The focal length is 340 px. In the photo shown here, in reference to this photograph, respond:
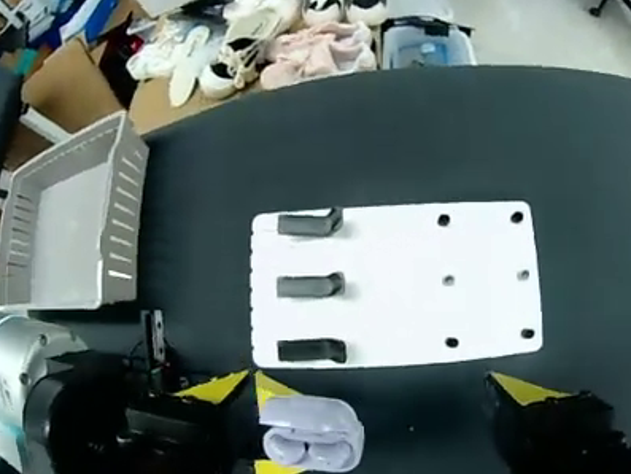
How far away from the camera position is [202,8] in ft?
2.419

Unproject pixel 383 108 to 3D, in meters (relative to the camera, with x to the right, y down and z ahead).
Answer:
(0.077, -0.153, 0.372)

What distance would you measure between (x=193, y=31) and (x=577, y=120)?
0.900m

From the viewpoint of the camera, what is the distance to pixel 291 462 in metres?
0.138

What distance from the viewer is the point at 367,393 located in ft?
1.000

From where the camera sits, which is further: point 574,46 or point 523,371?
point 574,46

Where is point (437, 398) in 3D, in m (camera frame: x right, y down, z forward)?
(0.117, 0.161, 0.288)

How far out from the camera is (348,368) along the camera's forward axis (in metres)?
0.314

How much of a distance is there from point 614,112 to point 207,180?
22.21 inches

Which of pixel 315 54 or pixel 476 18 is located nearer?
pixel 315 54

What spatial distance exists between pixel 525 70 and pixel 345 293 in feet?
1.235

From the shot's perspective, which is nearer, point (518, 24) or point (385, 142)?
point (385, 142)

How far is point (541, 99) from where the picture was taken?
0.334m

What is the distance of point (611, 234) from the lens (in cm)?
27.8

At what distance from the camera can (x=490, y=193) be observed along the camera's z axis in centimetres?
32.2

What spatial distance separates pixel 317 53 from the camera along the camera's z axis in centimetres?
60.7

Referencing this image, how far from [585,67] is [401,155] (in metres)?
1.595

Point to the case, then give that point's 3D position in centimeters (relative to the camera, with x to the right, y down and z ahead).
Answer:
(312,431), at (-0.4, 8.8, 13.4)
